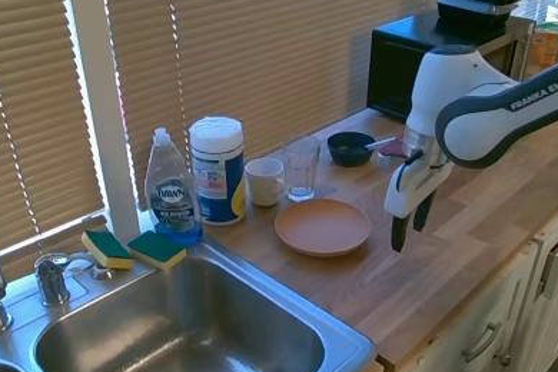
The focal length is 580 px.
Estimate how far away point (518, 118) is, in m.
0.725
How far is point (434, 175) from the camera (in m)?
0.960
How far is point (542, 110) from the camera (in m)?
0.709
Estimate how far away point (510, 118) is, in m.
0.729
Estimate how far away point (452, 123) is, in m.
0.767
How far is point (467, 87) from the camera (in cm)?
84.4
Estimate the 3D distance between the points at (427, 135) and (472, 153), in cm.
13.1
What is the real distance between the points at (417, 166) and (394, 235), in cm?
14.2
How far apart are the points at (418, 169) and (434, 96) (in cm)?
11.5
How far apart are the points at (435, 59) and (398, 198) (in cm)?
21.5
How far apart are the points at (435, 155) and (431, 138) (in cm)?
3.0
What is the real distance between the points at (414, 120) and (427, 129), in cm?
2.6
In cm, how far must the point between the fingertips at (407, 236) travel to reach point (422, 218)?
4.7
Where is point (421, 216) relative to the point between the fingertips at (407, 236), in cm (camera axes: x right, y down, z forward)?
2.9, -3.5, 1.4
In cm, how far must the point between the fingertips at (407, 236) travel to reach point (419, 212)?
5.2
